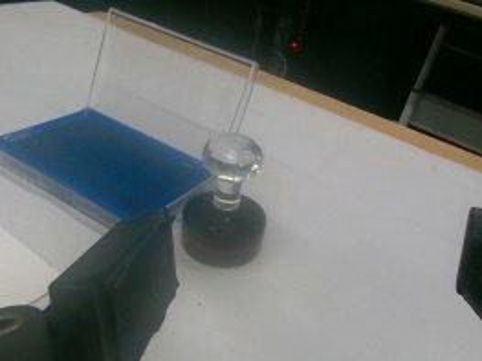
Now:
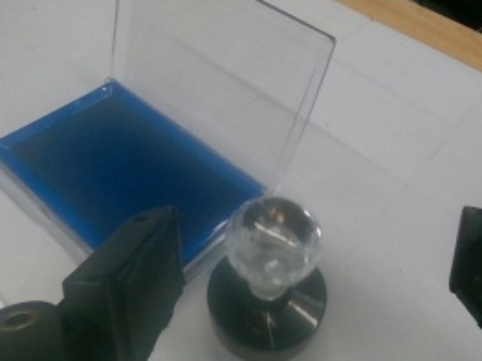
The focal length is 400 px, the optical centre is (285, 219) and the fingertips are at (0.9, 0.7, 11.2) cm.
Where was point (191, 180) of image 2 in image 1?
[160, 165]
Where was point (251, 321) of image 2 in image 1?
[214, 223]
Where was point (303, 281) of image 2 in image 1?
[248, 202]
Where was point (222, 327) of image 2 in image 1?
[192, 233]
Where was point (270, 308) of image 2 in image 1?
[227, 215]
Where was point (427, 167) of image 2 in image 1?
[326, 170]
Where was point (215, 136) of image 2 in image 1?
[173, 144]
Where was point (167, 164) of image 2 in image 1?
[140, 156]
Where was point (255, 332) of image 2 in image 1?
[217, 229]
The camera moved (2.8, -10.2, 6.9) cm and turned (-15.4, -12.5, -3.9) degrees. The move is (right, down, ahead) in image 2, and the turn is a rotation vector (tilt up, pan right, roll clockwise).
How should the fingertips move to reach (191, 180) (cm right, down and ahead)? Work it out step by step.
Same point in image 1: (160, 165)
Lens distortion: small
Without the rotation = (160, 165) rotated by (15.4, 12.5, 3.9) degrees = (253, 47)
Parallax in y = 47 - 180 = -133 px
Pixels from centre = 47 - 219 = -172 px
Depth = (focal length * move down - pixels from centre * move ahead) / parallax = (400 * (-10.2) - (-172) * 6.9) / (-133) = (-4080 - (-1186.8)) / (-133) = -2893.2 / (-133) = 21.8 cm
Right of the camera = (x - centre x) * depth / focal length = (191 - 285) * 21.8 / 400 = -5.1 cm
Down from the camera = (y - centre y) * depth / focal length = (180 - 219) * 21.8 / 400 = -2.1 cm
Offset = (right, down, depth) - fingertips = (-5.1, -2.1, 21.8) - (0.9, 0.7, 11.2) = (-6.0, -2.8, 10.6) cm
Between the fingers? no
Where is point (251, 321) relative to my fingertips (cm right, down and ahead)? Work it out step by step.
Same point in image 1: (214, 223)
Lens distortion: small
Without the rotation = (214, 223) rotated by (15.4, 12.5, 3.9) degrees = (305, 112)
Parallax in y = 112 - 321 = -209 px
Pixels from centre = 112 - 219 = -107 px
Depth = (focal length * move down - pixels from centre * move ahead) / parallax = (400 * (-10.2) - (-107) * 6.9) / (-209) = (-4080 - (-738.3)) / (-209) = -3341.7 / (-209) = 16.0 cm
Right of the camera = (x - centre x) * depth / focal length = (251 - 285) * 16.0 / 400 = -1.4 cm
Down from the camera = (y - centre y) * depth / focal length = (321 - 219) * 16.0 / 400 = 4.1 cm
Offset = (right, down, depth) - fingertips = (-1.4, 4.1, 16.0) - (0.9, 0.7, 11.2) = (-2.3, 3.4, 4.8) cm
Between the fingers? no
